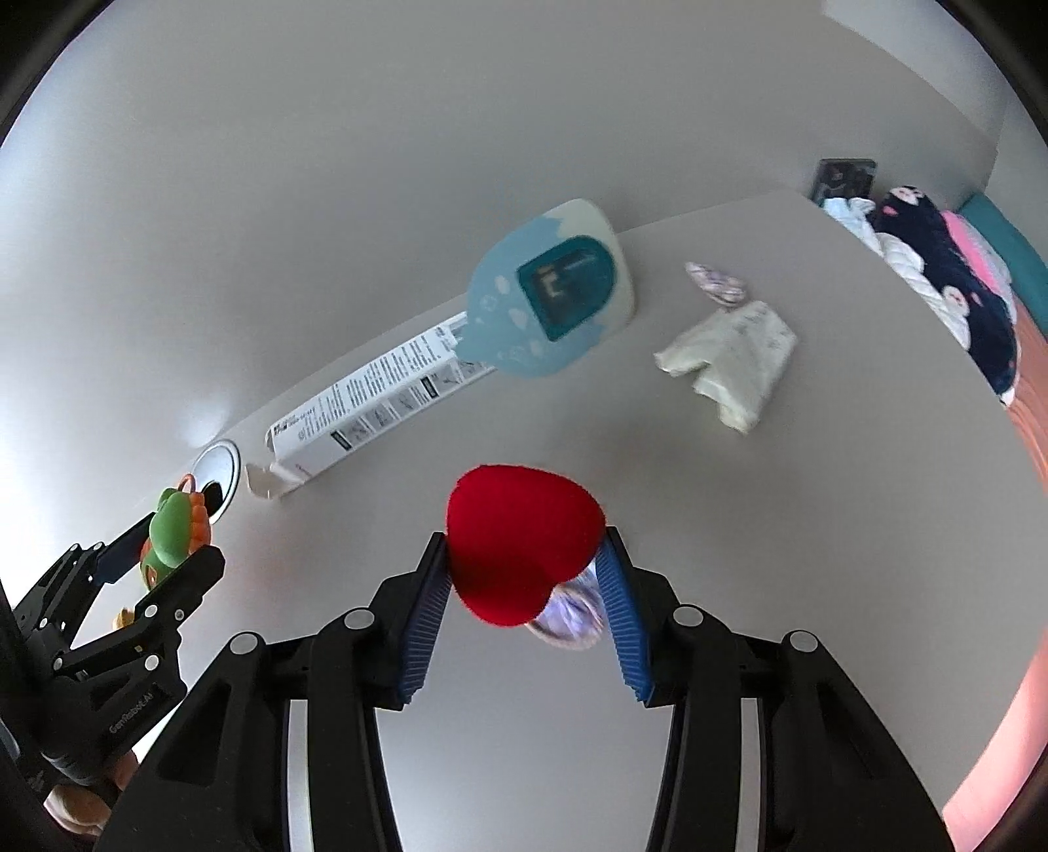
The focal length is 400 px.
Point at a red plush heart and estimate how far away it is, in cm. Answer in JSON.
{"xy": [525, 531], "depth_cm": 10.7}
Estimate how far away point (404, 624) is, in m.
0.075
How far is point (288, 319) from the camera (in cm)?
21.1
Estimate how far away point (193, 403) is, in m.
0.212
